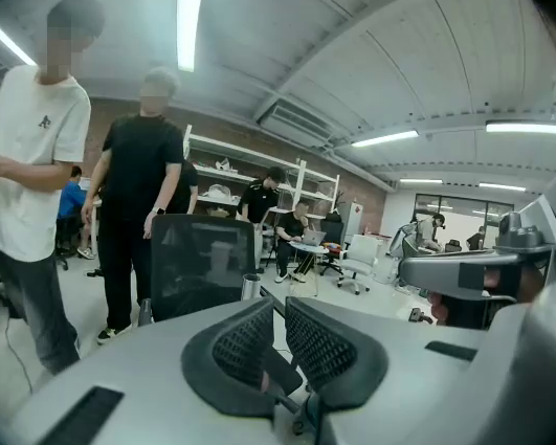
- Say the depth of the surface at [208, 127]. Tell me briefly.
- Roughly 2.76 metres from the viewpoint.
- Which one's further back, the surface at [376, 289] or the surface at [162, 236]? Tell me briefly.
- The surface at [376, 289] is further away.
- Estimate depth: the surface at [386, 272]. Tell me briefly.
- It's about 3.83 metres away.
